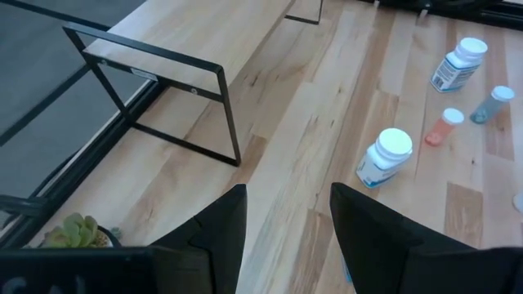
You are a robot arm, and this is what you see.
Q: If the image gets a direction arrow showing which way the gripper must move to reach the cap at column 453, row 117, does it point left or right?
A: right
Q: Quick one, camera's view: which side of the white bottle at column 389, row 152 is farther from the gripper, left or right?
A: right
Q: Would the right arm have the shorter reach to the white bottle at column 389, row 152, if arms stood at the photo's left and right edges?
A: yes
